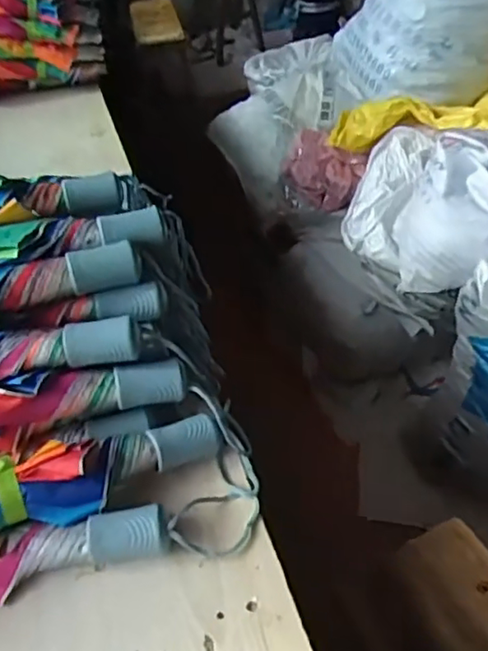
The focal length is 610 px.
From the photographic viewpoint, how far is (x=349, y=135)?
149.3 cm

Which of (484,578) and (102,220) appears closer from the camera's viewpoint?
(102,220)

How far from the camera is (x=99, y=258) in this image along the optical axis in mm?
515

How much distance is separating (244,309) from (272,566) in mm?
1081

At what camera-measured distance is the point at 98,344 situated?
494mm

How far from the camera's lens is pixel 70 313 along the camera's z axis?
51.9 cm

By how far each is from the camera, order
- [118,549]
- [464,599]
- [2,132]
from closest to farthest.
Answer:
[118,549] → [464,599] → [2,132]

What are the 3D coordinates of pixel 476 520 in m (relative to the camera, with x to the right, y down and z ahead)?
(0.490, 0.410, 1.286)

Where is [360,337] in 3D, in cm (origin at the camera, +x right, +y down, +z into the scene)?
(29.5, 3.2, 155.4)

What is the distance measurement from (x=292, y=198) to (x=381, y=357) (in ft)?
1.546

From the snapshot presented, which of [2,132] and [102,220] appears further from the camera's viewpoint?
[2,132]

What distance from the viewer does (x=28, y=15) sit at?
1.105 m

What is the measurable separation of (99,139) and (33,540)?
0.726m

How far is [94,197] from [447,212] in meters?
0.791

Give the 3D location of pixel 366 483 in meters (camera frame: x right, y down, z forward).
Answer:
(0.263, 0.340, 1.311)

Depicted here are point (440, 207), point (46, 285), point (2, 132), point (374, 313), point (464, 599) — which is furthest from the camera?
point (374, 313)

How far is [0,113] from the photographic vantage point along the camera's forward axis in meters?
1.132

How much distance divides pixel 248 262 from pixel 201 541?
1.111 meters

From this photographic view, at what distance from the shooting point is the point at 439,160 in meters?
1.182

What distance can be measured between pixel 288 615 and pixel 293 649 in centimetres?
2.3

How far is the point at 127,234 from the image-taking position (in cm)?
54.6

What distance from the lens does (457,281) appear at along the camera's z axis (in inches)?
47.85
